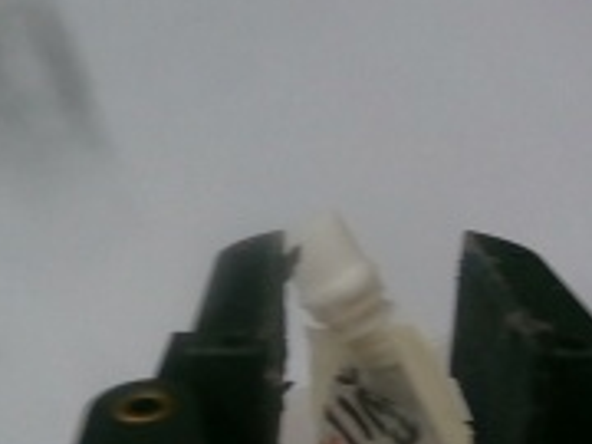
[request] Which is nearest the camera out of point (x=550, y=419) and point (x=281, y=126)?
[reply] Point (x=550, y=419) sits closer.
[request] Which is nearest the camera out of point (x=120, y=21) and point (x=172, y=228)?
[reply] Point (x=172, y=228) sits closer.
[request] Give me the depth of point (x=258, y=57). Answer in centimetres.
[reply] 46.6 centimetres from the camera.
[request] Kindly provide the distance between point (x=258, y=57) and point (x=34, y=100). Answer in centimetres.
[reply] Around 14.1 centimetres.
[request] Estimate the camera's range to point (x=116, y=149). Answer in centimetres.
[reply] Approximately 41.5 centimetres.
